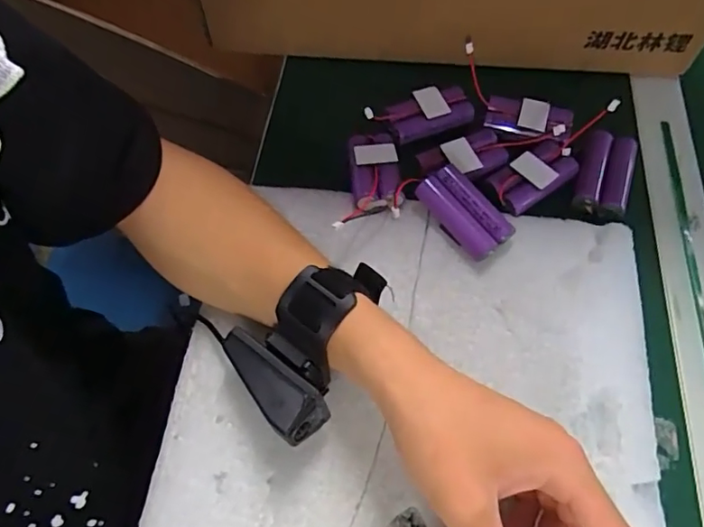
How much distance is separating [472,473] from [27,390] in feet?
0.709

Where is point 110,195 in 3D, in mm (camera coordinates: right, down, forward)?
(-144, -41, 315)

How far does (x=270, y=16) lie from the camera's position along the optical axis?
428mm

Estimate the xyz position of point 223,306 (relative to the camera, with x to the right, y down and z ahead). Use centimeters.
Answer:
(-7.9, 2.6, 32.3)

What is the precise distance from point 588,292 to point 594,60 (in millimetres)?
215

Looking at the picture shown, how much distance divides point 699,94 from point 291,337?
0.605 meters

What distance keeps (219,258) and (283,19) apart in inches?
9.12

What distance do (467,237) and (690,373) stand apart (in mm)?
161

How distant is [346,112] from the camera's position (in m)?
0.560

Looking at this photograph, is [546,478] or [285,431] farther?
[285,431]

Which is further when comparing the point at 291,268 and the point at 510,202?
the point at 510,202

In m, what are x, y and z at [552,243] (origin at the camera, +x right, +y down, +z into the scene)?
(0.139, -0.014, 0.366)

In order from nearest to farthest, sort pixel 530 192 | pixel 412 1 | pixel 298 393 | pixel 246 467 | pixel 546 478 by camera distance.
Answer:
pixel 546 478, pixel 298 393, pixel 246 467, pixel 530 192, pixel 412 1

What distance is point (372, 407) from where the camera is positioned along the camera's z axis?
12.23 inches

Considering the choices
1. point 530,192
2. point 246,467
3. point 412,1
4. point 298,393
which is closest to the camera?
point 298,393

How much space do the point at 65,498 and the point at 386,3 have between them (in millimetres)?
445

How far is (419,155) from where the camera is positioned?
15.62 inches

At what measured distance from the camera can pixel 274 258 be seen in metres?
0.294

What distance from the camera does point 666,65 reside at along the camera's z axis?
1.441ft

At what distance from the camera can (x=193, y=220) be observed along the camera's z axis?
0.311m

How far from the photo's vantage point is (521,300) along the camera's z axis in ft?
1.127

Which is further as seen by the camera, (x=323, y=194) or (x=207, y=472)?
(x=323, y=194)

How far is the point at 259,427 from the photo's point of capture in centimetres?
30.6
